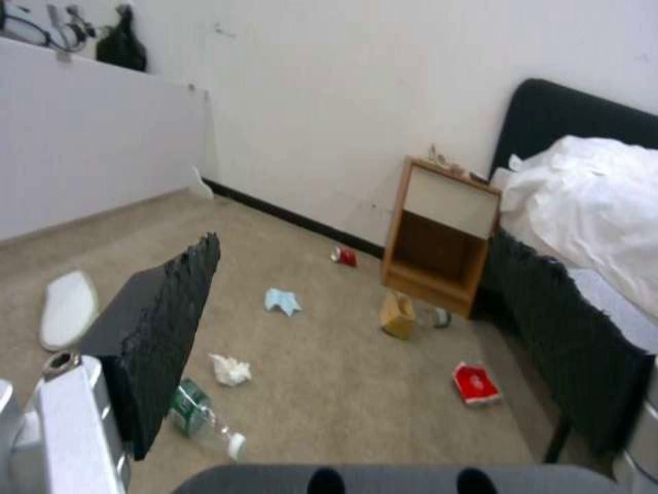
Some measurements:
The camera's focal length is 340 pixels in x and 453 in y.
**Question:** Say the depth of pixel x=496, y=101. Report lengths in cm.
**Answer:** 156.4cm

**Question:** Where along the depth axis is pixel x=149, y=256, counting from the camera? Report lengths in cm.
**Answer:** 110.5cm

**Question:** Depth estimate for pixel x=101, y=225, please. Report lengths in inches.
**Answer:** 46.4in

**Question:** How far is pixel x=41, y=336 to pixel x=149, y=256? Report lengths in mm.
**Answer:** 430mm

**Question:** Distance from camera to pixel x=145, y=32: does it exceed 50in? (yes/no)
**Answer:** yes

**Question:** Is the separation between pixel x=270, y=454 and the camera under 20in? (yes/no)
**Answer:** no

